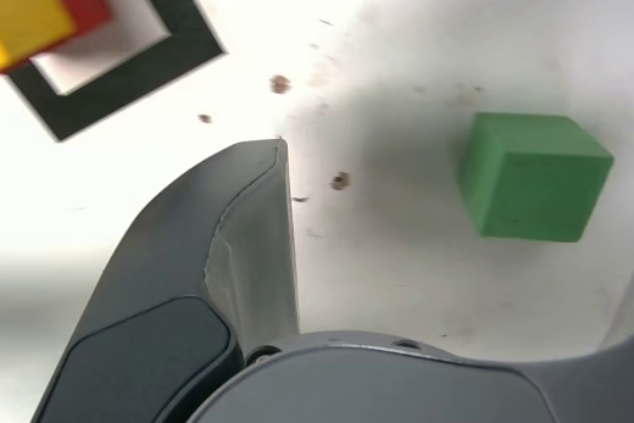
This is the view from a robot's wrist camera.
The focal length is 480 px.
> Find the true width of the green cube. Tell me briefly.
About 2.3 inches.
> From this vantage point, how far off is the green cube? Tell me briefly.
7.0 inches.
